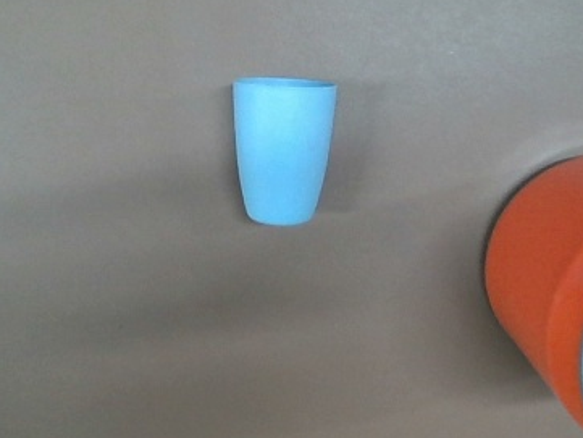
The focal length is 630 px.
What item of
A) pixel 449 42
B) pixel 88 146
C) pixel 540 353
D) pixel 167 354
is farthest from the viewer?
pixel 167 354

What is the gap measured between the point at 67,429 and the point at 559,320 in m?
0.462

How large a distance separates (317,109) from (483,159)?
0.504 ft

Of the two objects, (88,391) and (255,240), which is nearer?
(255,240)

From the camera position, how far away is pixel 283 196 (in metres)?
0.484

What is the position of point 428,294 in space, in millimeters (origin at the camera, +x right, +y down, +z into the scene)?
(121, 67, 543)

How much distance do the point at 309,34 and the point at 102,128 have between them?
0.187 m

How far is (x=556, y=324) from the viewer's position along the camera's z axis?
366 millimetres

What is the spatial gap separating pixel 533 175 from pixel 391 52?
6.09 inches

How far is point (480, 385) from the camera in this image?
556 millimetres

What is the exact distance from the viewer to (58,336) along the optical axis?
573 mm

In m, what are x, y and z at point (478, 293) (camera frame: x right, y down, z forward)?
(0.164, 0.065, 0.538)

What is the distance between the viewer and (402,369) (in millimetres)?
558

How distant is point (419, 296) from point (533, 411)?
15.7 cm

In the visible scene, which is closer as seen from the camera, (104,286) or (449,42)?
(449,42)

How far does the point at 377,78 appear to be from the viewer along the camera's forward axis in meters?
0.509

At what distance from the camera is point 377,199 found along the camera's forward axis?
52.9 cm

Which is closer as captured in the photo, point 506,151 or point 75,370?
point 506,151

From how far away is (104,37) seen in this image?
51.6 centimetres

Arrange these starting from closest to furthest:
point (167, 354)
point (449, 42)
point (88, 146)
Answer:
point (449, 42)
point (88, 146)
point (167, 354)

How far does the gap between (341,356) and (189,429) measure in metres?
0.163

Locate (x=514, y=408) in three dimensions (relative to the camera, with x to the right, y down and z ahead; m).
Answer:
(0.206, 0.175, 0.559)

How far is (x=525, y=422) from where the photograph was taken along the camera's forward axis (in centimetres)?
56.1
